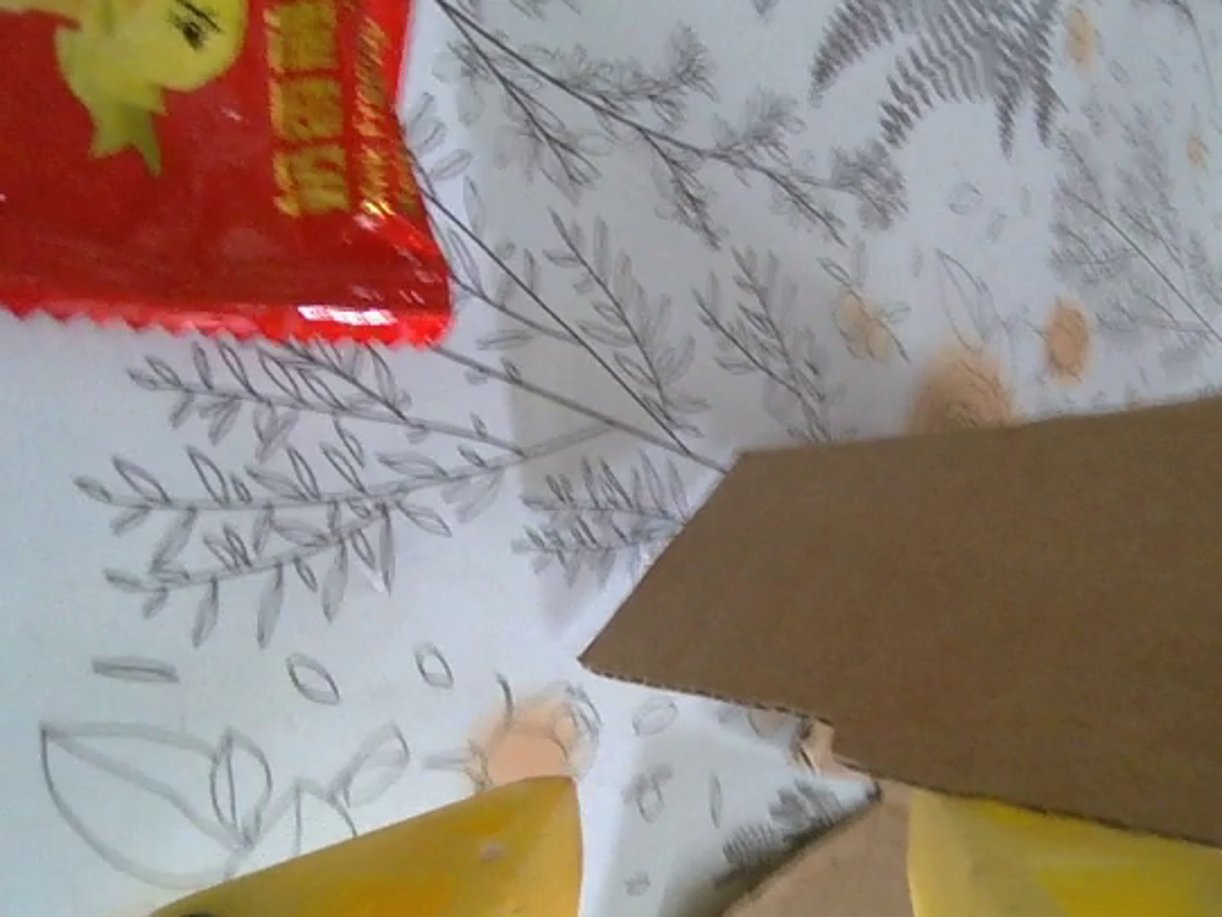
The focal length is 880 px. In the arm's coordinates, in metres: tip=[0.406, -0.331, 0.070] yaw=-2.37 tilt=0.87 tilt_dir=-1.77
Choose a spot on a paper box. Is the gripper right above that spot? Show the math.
Paper box: pixel (1162, 622)
Where the gripper would land: (518, 731)
Offset right in the image ~ 0.024 m
Offset up in the image ~ 0.022 m
Image right, in the arm's axes = (cos(yaw), sin(yaw)) = (cos(-2.37), sin(-2.37)) = (-0.717, -0.697)
Image up, in the arm's axes = (-sin(yaw), cos(yaw)) = (0.697, -0.717)
Move = offset right * image right + offset up * image up = 0.024 * (-0.717, -0.697) + 0.022 * (0.697, -0.717) = (-0.002, -0.033) m
New position = tip + move = (0.406, -0.331) + (-0.002, -0.033) = (0.404, -0.364) m
Distance to move = sqrt((-0.002)**2 + (-0.033)**2) = 0.033 m
Lined up (within 0.02 m)? 0.033 >= 0.02, so no
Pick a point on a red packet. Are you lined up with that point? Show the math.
Red packet: pixel (208, 177)
Where the gripper would land: (518, 731)
Offset right in the image ~ -0.042 m
Offset up in the image ~ 0.069 m
Image right, in the arm's axes = (cos(yaw), sin(yaw)) = (cos(-2.37), sin(-2.37)) = (-0.717, -0.697)
Image up, in the arm's axes = (-sin(yaw), cos(yaw)) = (0.697, -0.717)
Move = offset right * image right + offset up * image up = -0.042 * (-0.717, -0.697) + 0.069 * (0.697, -0.717) = (0.078, -0.020) m
New position = tip + move = (0.406, -0.331) + (0.078, -0.020) = (0.484, -0.351) m
Distance to move = sqrt(0.078**2 + (-0.020)**2) = 0.081 m
Lined up (within 0.02 m)? 0.081 >= 0.02, so no
